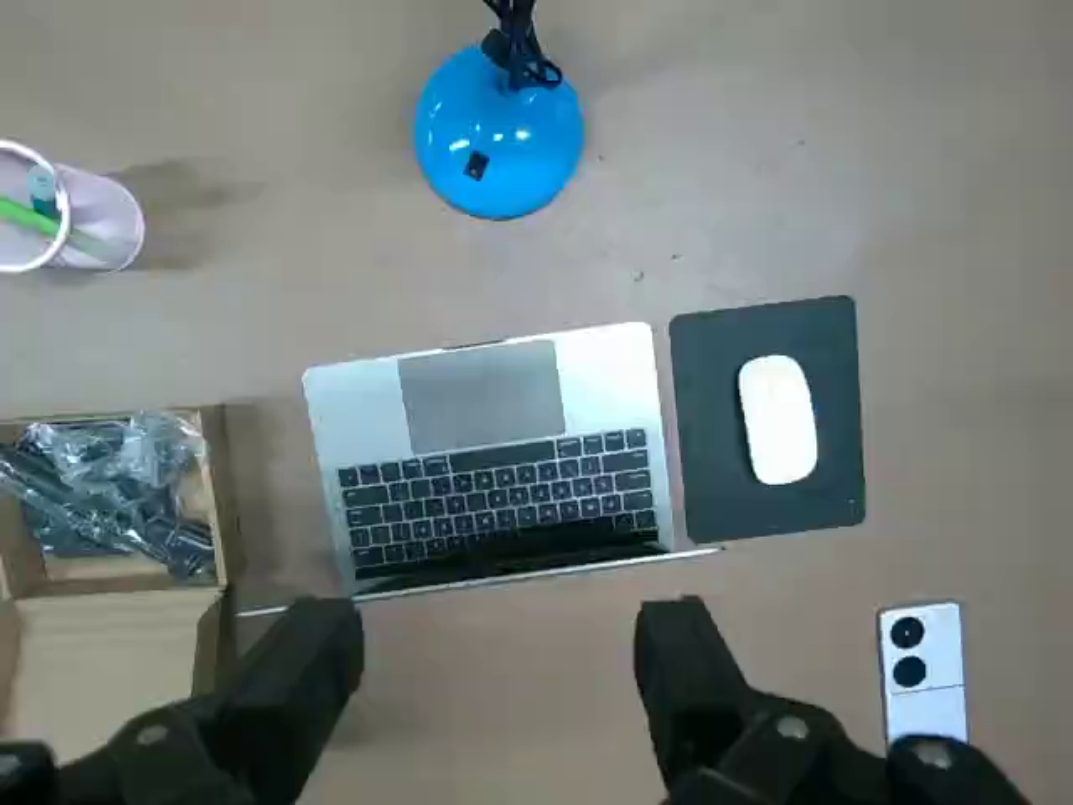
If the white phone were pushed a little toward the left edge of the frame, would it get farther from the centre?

no

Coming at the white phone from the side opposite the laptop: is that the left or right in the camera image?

right

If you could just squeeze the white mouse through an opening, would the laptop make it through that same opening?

no

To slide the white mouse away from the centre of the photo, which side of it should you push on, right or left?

left

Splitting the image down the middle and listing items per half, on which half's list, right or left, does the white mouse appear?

right

